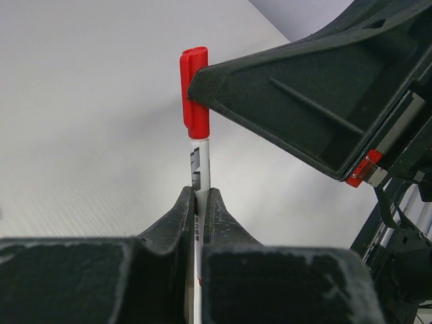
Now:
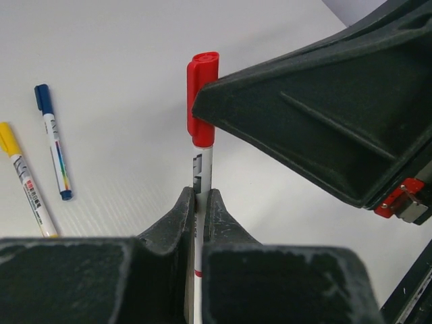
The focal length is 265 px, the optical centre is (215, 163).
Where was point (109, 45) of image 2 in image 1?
[37, 56]
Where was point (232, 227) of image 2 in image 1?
on the gripper
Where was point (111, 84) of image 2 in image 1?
[40, 95]
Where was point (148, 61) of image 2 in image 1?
[81, 71]
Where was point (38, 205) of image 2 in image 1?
out of view
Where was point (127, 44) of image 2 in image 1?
[57, 54]
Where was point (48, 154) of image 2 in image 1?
out of view
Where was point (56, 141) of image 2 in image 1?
out of view
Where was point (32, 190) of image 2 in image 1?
out of view
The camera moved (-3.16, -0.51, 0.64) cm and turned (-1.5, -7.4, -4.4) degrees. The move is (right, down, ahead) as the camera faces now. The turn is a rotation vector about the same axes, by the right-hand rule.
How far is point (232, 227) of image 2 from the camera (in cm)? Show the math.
Same point in image 1: it moves with the camera, so can't triangulate
Estimated depth ≈ 9.0 cm
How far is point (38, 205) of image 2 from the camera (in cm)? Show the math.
Same point in image 1: out of view, so can't triangulate
Estimated depth ≈ 24.9 cm
